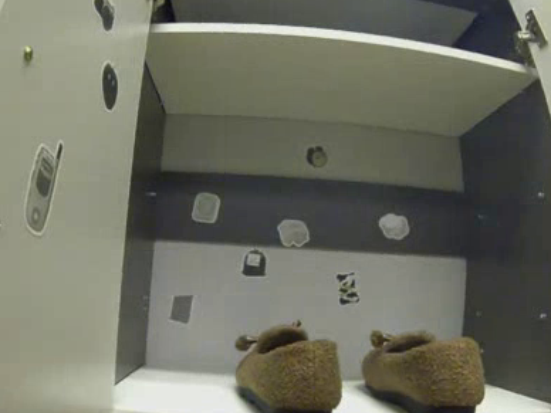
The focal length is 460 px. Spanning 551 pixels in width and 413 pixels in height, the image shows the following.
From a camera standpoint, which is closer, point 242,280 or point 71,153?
point 71,153

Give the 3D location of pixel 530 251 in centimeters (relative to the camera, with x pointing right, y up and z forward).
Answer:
(34.6, -5.4, 54.2)

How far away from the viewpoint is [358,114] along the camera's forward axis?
2.357ft

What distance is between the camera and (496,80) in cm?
53.8

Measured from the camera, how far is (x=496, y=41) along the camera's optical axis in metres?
0.588

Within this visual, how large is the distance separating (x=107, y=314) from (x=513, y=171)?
568mm

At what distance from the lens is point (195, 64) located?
57.0 centimetres

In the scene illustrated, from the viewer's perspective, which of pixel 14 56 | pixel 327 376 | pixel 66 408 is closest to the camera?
pixel 14 56

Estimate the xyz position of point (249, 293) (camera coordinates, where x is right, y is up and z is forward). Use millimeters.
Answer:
(-39, -152, 692)

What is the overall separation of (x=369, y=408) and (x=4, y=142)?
0.453 metres

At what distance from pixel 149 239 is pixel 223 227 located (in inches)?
4.67

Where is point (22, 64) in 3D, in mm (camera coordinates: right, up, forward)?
(-122, 87, 194)

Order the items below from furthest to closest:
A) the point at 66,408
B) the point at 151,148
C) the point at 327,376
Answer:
the point at 151,148
the point at 327,376
the point at 66,408

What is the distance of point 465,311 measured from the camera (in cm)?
70.3

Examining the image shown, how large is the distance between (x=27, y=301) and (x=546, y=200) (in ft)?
1.891

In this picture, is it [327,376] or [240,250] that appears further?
[240,250]

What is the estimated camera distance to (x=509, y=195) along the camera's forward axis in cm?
60.4

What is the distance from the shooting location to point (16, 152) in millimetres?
196

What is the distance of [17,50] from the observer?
0.618ft

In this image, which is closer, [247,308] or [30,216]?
[30,216]

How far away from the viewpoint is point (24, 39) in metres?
0.193

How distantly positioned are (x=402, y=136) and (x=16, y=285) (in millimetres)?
691

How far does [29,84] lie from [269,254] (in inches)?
21.20
